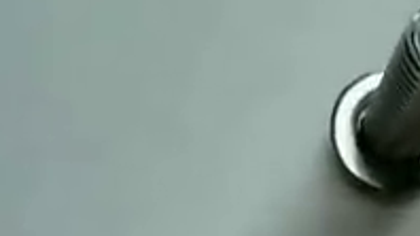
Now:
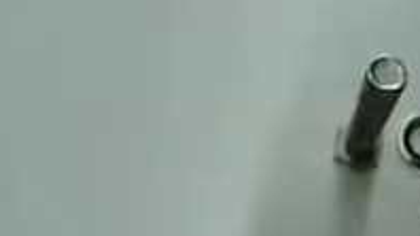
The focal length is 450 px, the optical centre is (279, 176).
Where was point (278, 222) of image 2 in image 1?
[412, 11]
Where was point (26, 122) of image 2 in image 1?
out of view
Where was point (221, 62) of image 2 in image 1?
out of view
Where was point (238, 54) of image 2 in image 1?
out of view
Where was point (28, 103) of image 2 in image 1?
out of view
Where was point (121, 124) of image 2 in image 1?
out of view
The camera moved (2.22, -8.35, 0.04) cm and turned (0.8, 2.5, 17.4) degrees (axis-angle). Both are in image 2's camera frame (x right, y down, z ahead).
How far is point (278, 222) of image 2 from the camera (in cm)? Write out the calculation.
Match in image 1: (412, 11)
Lens distortion: too large to triangulate
Depth by eye ≈ 15.2 cm
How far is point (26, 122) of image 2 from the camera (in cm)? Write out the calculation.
Match in image 1: out of view, so can't triangulate
Depth by eye ≈ 16.4 cm
